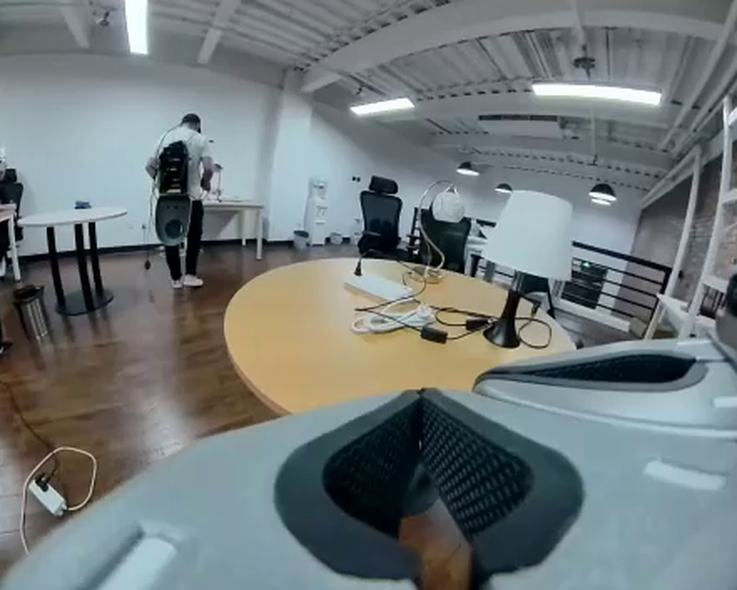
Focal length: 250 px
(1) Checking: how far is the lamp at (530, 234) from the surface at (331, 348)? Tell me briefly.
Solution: Approximately 46 cm.
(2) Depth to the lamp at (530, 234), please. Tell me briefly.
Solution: It's 42 cm away.
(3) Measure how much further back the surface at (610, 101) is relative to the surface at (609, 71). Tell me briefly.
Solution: About 36 cm further away.
